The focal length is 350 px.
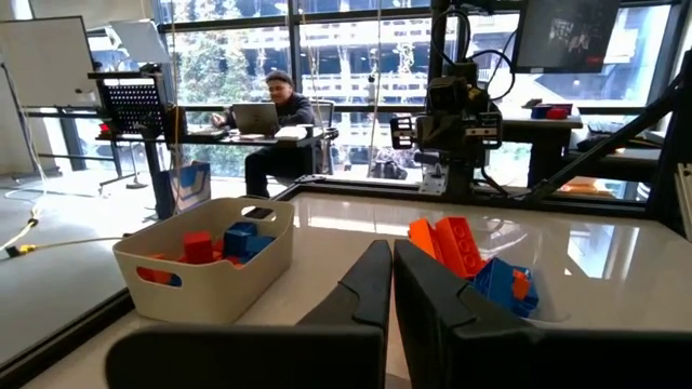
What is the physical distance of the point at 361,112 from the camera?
3.21 metres

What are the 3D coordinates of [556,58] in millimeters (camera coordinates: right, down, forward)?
(633, -426, 1059)

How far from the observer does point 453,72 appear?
0.60 m

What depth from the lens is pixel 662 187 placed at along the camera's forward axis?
0.63 m

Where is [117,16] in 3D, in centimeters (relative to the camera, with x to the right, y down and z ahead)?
(-226.9, -177.6, 338.8)

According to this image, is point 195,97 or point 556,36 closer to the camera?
point 556,36

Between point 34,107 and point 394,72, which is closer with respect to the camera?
point 394,72

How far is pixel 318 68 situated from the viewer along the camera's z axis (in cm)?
318.6

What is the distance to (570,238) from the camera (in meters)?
0.57

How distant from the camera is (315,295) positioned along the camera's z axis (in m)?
0.43

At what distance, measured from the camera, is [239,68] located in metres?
3.31

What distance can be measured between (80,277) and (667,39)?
466.1cm

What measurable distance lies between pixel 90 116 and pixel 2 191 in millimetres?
1295

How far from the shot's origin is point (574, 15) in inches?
40.72

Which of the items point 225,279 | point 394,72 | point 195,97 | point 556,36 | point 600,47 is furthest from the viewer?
point 195,97

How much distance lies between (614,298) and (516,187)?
40.9 cm

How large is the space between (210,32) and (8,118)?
8.803 ft

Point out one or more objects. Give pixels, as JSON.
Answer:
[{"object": "person", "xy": [283, 108]}]
